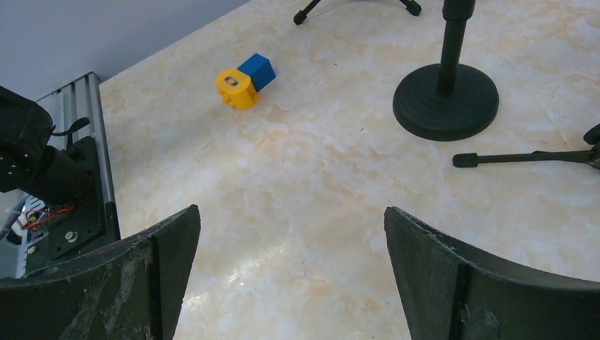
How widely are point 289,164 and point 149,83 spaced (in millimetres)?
342

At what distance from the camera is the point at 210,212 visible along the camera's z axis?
351mm

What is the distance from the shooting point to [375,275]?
0.270 metres

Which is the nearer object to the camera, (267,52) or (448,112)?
(448,112)

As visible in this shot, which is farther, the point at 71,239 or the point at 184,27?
the point at 184,27

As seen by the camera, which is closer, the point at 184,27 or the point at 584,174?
the point at 584,174

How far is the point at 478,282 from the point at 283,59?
453 millimetres

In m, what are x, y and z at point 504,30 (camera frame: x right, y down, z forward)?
(0.263, -0.182, 0.389)

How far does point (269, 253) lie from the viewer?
1.004ft

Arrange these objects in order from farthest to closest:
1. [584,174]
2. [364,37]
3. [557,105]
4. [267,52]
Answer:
[267,52]
[364,37]
[557,105]
[584,174]

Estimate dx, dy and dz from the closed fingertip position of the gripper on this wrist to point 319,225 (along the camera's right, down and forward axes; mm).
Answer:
(23, 33, 160)

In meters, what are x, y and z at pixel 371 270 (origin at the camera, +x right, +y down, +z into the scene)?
(0.063, 0.088, 0.273)

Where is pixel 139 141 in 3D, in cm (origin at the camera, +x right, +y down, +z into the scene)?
(-24.0, -4.6, 45.5)

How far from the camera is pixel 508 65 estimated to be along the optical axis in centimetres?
35.8

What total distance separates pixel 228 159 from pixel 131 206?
138 mm

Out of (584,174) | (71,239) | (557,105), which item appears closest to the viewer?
(584,174)

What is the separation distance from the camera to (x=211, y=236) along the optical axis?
0.334 meters

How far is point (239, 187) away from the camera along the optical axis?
361mm

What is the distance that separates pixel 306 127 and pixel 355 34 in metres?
0.188

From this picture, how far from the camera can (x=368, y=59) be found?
0.424 m

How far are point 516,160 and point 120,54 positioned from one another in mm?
689

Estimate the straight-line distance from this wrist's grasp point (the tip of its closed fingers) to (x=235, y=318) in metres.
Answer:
0.182

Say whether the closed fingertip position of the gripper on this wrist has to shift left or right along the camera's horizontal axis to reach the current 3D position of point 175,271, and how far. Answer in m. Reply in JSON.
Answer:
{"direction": "left", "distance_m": 0.044}

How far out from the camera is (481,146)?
311 mm

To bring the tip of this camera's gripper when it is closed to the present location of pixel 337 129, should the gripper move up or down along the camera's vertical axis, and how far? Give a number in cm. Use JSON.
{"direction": "up", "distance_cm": 7.2}

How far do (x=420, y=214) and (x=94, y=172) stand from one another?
0.428m

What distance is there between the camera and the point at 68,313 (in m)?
0.063
